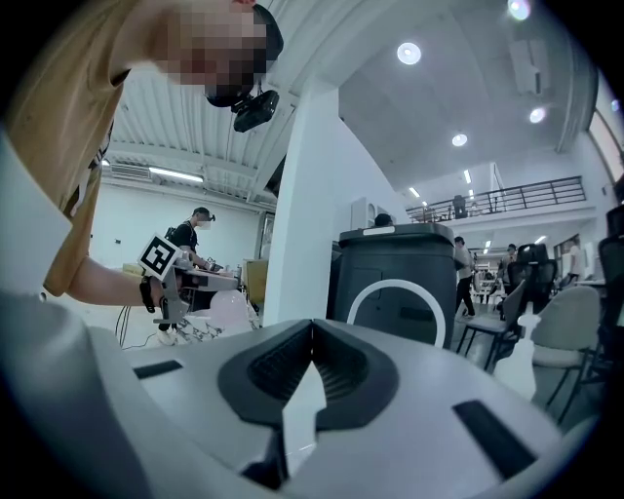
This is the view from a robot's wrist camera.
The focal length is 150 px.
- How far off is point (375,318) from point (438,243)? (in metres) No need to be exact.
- 0.36 metres
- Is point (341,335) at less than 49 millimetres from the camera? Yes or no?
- no
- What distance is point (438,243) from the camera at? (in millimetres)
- 428 millimetres
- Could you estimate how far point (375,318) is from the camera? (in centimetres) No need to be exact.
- 52 centimetres
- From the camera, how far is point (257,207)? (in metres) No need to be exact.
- 3.45 metres
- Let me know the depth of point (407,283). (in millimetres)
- 247 millimetres
